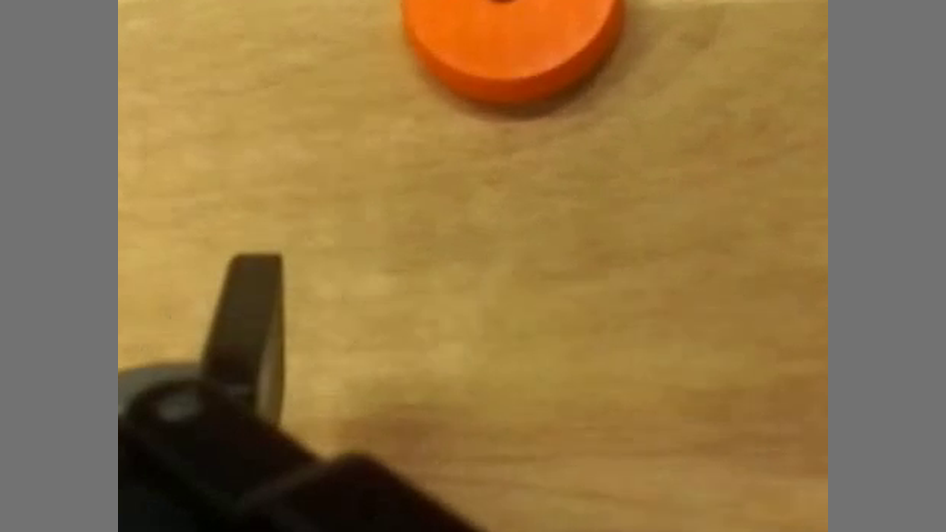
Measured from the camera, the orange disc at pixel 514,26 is 18.2 cm away.
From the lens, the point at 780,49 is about 18.7 cm away.
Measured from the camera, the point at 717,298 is 18.1 cm away.
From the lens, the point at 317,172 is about 19.2 cm away.
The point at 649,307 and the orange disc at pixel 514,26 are 5.0 cm apart.
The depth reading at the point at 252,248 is 19.1 cm.
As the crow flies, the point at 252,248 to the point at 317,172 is 1.7 cm.
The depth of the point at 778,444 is 17.6 cm.
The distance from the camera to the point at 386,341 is 18.6 cm.
